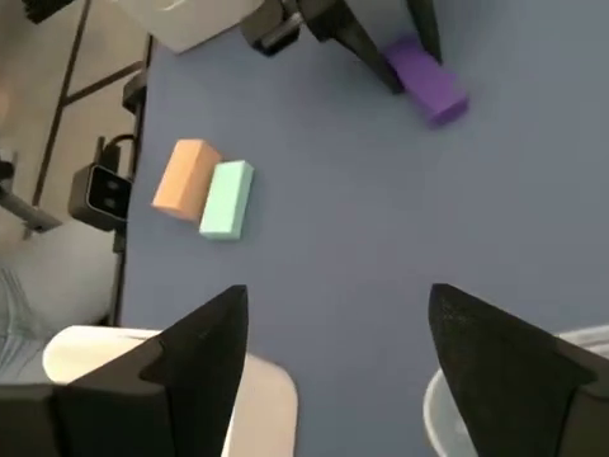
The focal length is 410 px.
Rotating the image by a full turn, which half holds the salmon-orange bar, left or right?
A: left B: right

A: left

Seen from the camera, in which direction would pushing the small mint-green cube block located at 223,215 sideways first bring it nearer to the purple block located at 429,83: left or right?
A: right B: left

A: right

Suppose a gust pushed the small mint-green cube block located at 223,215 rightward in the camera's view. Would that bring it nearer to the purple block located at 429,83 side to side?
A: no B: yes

B: yes

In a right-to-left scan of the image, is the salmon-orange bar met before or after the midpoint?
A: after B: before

A: after

